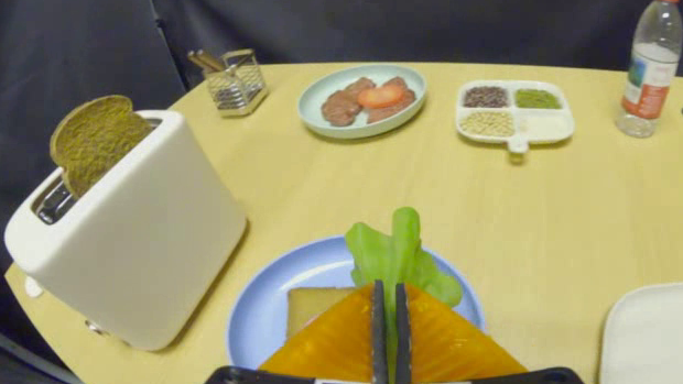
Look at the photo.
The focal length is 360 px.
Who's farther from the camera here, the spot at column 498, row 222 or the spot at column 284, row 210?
spot at column 284, row 210

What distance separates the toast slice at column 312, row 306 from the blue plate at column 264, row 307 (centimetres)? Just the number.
5.0

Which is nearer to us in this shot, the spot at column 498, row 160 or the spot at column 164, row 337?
spot at column 164, row 337

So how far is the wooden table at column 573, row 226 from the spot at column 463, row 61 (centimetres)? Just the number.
54.1

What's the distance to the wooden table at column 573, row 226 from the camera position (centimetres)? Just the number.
29.2

